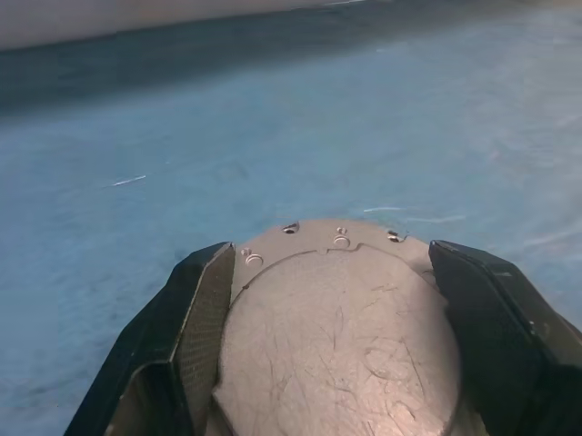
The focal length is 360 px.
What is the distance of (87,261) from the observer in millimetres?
159

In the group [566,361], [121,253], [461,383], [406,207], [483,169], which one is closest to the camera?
[566,361]

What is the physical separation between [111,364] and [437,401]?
0.066 m

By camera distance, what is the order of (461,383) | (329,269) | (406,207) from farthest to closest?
(406,207) → (329,269) → (461,383)

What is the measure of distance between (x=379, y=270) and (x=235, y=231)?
8.9cm

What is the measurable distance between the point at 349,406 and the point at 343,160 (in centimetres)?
16.2

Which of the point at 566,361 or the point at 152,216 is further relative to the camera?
the point at 152,216

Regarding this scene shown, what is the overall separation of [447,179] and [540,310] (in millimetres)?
154

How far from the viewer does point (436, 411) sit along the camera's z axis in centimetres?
7.5

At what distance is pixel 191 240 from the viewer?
16.9cm

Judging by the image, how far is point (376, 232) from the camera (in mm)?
115

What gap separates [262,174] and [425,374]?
147mm

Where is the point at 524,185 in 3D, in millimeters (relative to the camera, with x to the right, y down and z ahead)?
(134, -20, 204)

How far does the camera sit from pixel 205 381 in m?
0.072

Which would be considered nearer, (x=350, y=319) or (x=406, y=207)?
(x=350, y=319)

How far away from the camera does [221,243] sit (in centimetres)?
10.2

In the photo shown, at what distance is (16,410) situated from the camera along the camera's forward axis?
0.115 m

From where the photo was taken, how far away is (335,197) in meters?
0.193

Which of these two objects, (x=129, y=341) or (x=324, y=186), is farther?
(x=324, y=186)

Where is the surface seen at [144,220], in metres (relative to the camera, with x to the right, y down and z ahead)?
(-0.074, 0.000, 0.178)

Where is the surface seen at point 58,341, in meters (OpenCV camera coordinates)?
(-0.087, 0.045, 0.132)

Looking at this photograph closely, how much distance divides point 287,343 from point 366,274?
0.100 feet

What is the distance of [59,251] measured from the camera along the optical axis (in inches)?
6.40
